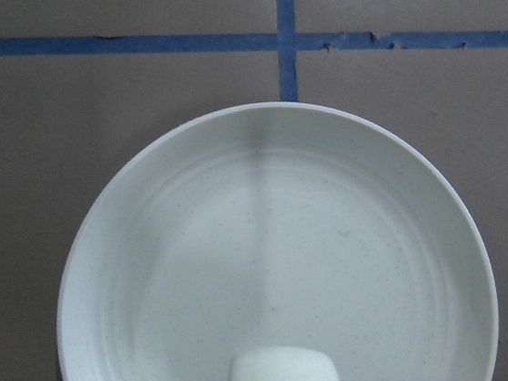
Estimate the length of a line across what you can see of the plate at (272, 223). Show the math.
Real size ≈ 20.0 cm
Edge pixels: (64, 270), (491, 270)
Size in pixels = 491 − 64 = 427 px
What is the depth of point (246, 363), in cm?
19.7
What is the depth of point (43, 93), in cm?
22.9
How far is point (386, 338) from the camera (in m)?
0.221
